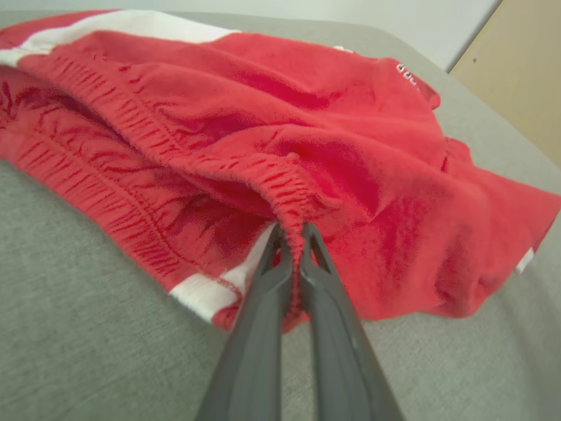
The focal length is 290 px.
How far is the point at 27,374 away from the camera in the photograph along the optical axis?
85 millimetres

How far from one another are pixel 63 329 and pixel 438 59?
1243 millimetres

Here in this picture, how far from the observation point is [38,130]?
0.127 meters

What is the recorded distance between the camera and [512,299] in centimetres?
20.0

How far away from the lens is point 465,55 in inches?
40.01

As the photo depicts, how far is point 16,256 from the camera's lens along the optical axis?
0.339ft

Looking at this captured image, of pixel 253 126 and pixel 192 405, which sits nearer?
pixel 192 405

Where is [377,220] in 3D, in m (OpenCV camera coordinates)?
(0.047, 0.005, 0.136)

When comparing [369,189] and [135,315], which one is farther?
[369,189]

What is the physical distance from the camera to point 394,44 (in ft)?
1.604

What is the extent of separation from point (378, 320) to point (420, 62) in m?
0.484

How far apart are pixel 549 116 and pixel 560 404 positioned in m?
1.034

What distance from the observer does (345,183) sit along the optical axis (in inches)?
5.06

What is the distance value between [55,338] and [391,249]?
5.60 inches

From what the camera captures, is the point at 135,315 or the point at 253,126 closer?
the point at 135,315

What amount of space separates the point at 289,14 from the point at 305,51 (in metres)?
0.505

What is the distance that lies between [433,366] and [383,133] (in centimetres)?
12.8

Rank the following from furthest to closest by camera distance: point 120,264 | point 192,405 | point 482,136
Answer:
point 482,136, point 120,264, point 192,405

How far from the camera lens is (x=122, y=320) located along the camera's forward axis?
10.4 centimetres

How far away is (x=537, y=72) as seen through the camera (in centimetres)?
83.5

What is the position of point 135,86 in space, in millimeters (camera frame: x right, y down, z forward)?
(-64, -55, 127)

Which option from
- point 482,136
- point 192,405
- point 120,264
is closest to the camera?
point 192,405

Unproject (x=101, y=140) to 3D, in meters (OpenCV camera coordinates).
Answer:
(-0.080, -0.031, 0.126)
